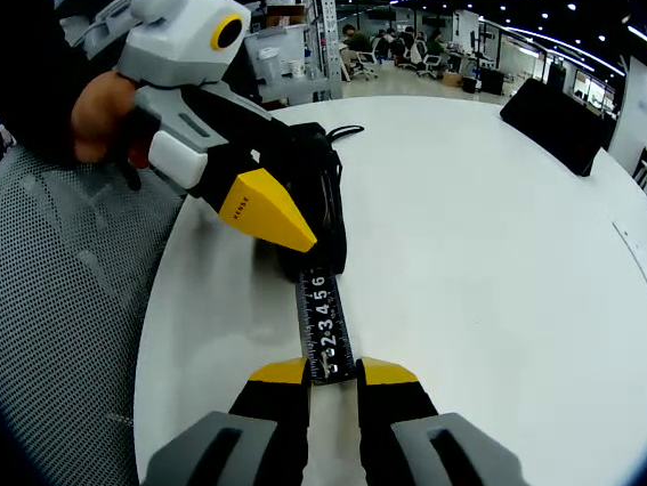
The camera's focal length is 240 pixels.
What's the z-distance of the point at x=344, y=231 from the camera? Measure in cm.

approximately 14.5 centimeters

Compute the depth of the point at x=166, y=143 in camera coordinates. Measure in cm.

approximately 9.0 centimeters

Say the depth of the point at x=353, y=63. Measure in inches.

approximately 134.2 inches

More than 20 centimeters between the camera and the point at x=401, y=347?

no

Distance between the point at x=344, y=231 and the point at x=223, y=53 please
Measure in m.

approximately 0.155 meters

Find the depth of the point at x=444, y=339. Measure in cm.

approximately 12.5 centimeters

